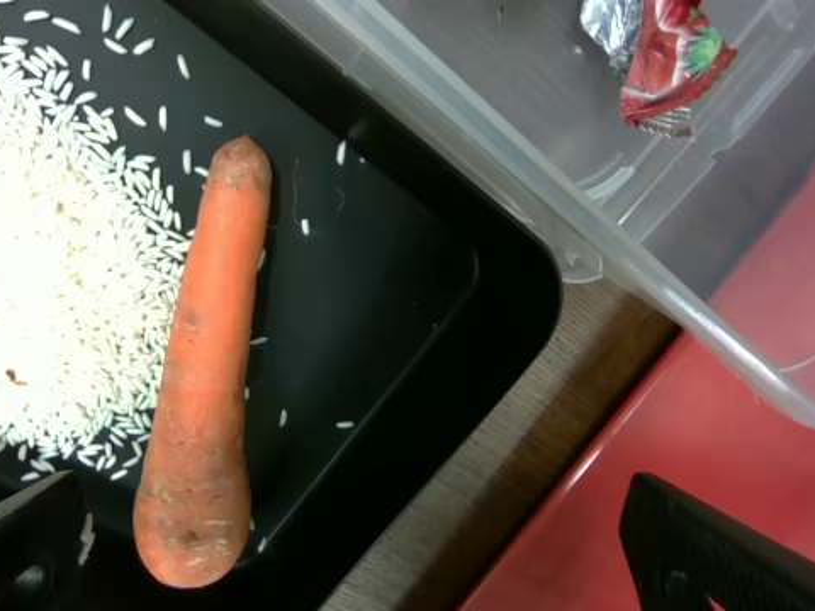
Projected onto the approach axis, the distance from the fingertips to the red wrapper comes to 103 mm.
The straight-line distance between the gripper tips and the carrot is 96 mm.
From the fingertips, the distance to the black tray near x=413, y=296 comes to 110 mm.
The horizontal and vertical correction to target the red wrapper is 94 mm right and 69 mm up.
